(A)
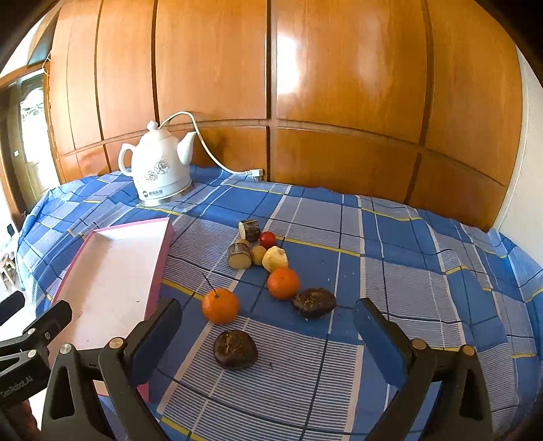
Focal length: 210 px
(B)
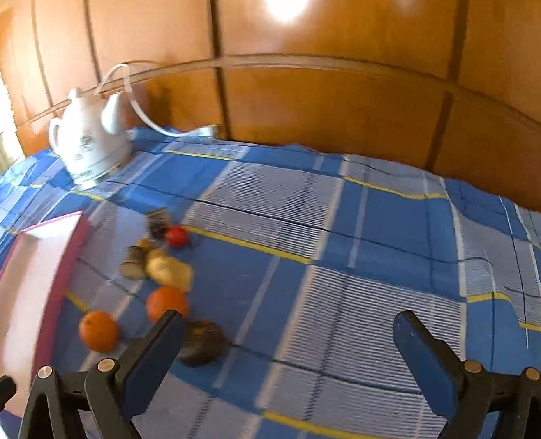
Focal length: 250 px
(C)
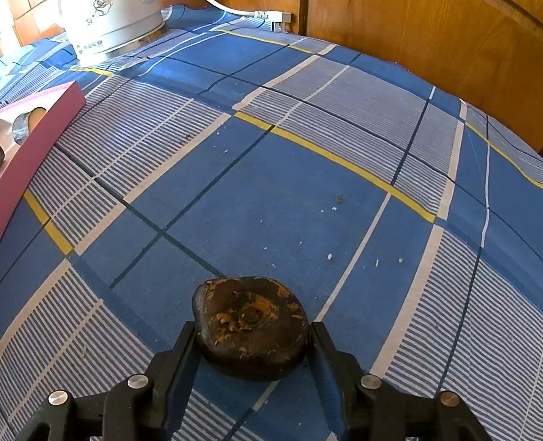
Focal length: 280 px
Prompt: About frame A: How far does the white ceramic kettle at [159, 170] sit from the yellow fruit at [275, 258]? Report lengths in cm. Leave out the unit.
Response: 33.8

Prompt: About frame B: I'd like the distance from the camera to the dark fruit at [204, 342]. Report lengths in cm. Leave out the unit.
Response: 17.6

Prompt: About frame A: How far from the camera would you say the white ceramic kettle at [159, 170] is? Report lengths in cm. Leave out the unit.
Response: 40.4

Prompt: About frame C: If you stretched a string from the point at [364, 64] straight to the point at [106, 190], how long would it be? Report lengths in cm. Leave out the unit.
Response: 29.4

